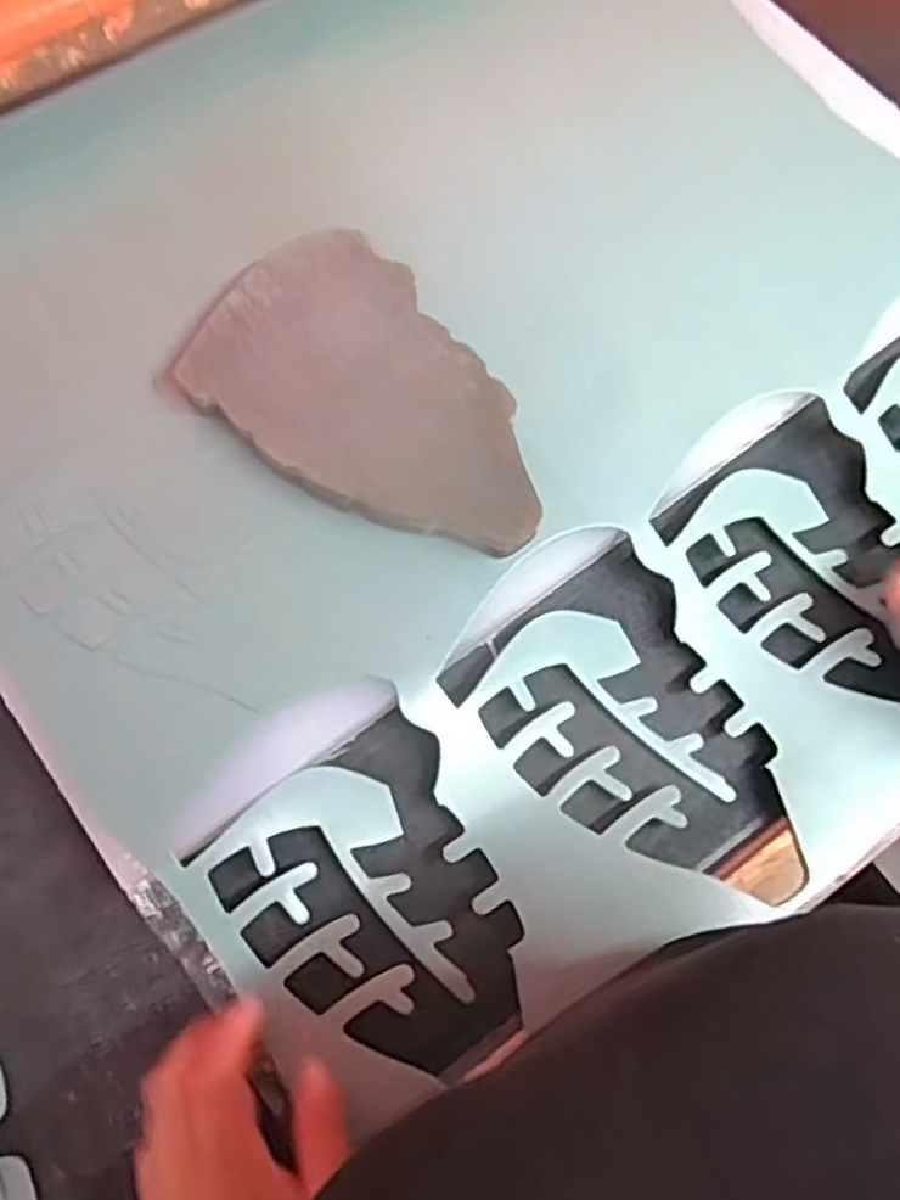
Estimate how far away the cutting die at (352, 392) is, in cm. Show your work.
Opposite edges: (214, 299), (538, 529)
Real span ≈ 19.8 cm
Apparent span = sqrt((538 - 214)^2 + (529 - 299)^2) = 397 px
Focal length ≈ 920 px
Distance from the camera = focal length * real span / apparent span = 920 * 19.8 / 397 = 45.9 cm
